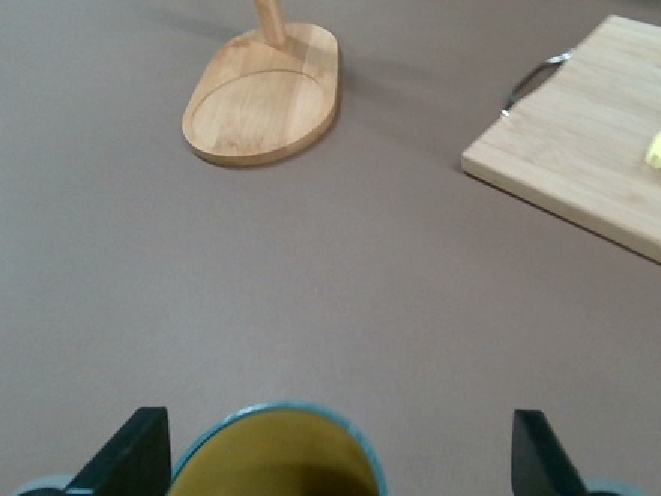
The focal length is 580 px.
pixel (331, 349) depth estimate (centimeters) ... 35
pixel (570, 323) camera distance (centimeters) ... 33
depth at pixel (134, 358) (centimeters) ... 38
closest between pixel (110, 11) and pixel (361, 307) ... pixel (361, 307)
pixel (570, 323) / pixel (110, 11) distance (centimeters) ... 67
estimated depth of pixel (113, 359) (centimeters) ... 38
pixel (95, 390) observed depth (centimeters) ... 37
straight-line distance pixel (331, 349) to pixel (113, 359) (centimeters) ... 14
